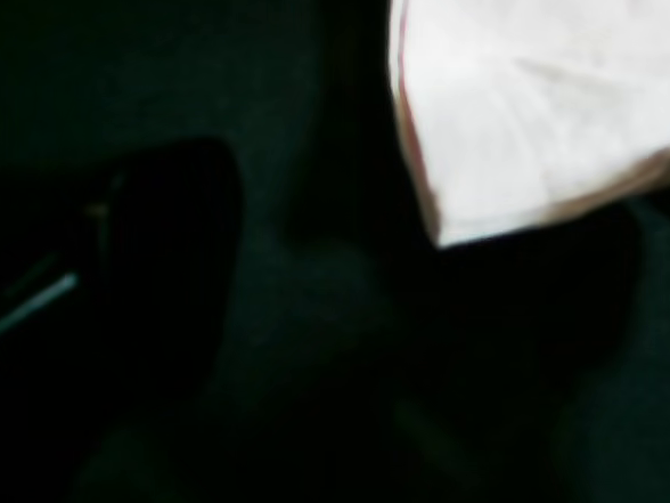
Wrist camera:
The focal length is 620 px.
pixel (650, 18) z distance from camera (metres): 0.11
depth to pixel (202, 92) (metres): 0.13
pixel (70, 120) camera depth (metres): 0.13
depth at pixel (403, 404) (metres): 0.11
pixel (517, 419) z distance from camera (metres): 0.11
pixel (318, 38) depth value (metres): 0.12
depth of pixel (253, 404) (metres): 0.12
